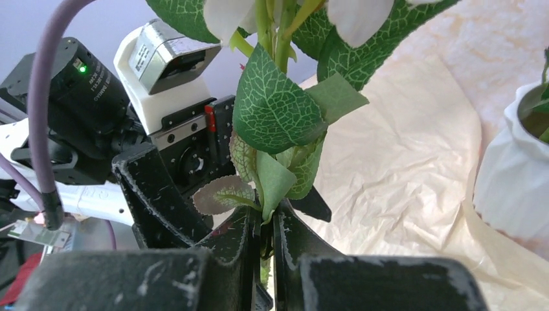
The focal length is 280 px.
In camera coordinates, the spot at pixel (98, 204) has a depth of 42 cm.
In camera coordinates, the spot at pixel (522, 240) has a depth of 29 cm.
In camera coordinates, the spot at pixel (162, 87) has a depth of 17 cm.
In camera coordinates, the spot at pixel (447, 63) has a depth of 51 cm.
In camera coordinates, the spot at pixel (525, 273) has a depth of 29 cm.
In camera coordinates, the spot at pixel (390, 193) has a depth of 44 cm.
